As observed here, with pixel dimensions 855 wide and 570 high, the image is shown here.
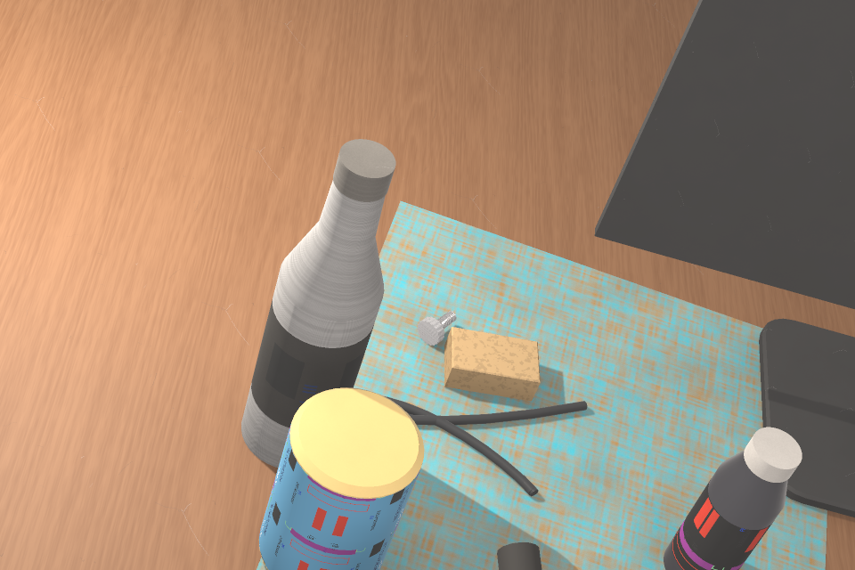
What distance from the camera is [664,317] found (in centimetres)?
107.2

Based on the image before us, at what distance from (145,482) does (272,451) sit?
78 mm

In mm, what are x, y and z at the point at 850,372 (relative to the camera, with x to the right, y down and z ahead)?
(310, 64, 1065)

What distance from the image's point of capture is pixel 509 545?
740 mm

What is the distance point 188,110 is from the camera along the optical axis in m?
1.100

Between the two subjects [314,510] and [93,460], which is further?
[93,460]

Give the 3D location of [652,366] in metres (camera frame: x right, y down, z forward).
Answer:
(0.160, 0.058, 1.033)

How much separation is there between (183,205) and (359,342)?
0.262 m

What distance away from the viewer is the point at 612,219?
0.932 m

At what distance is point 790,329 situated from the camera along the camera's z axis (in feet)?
3.550

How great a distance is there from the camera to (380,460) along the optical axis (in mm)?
774

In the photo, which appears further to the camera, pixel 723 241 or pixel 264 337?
pixel 723 241

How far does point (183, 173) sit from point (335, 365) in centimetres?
28.7

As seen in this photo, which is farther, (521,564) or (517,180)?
(517,180)

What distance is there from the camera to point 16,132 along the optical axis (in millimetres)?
1038

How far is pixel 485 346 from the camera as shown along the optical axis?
0.976 meters

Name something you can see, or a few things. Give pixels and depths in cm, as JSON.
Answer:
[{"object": "bolt", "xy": [435, 328], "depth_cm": 98.0}]

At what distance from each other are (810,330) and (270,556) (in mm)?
472
